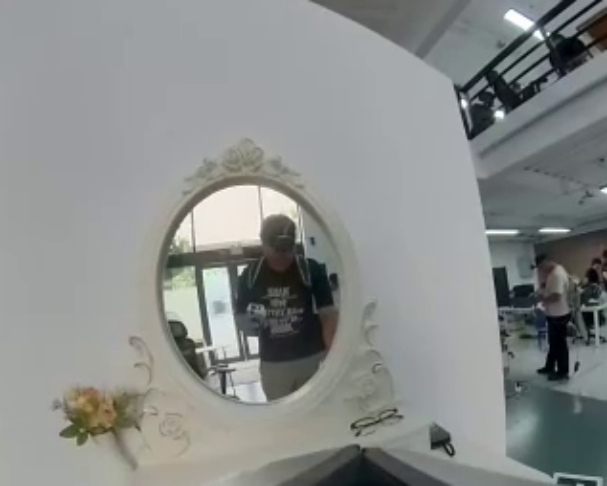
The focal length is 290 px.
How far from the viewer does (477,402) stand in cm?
74.5

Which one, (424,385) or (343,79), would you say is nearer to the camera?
(424,385)

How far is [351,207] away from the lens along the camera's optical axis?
0.809 metres

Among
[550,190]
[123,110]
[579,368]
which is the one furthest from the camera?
[550,190]

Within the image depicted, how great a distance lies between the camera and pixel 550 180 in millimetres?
3224

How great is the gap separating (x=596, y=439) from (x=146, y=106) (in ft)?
10.109

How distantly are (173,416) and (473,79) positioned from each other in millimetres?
4454

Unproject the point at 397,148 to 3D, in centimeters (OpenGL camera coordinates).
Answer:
(29.1, 31.3, -90.4)

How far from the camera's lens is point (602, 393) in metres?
1.863

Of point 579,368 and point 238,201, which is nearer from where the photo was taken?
point 238,201

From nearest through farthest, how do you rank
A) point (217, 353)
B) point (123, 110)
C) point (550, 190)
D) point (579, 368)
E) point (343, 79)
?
point (217, 353), point (123, 110), point (343, 79), point (579, 368), point (550, 190)

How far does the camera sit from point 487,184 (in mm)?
3329

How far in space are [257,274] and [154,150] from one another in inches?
16.35

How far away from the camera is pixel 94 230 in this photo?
648 mm

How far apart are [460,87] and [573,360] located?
174.70 inches

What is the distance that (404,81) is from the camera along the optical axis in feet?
3.285

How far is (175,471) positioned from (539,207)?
5974 mm

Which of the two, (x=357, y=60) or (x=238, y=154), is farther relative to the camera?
(x=357, y=60)

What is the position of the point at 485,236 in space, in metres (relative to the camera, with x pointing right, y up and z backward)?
(0.646, 0.048, -0.923)

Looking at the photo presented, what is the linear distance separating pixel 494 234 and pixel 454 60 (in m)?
3.524

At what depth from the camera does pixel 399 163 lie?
892mm

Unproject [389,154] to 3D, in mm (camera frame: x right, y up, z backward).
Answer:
(261, 287, -890)

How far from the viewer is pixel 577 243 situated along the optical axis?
452.1 cm
